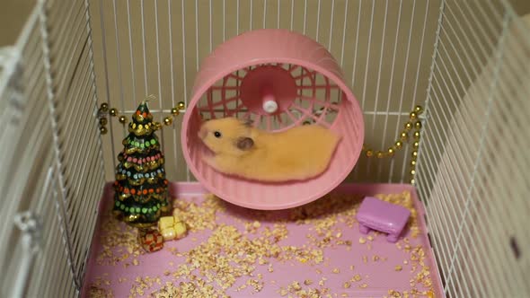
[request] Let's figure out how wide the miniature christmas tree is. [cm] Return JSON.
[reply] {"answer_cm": 4.2}
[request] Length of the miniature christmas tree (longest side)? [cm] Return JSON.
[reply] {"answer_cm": 11.0}
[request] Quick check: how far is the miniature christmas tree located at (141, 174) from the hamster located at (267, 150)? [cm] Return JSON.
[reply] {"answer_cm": 11.2}
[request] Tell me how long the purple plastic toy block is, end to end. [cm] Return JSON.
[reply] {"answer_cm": 4.4}
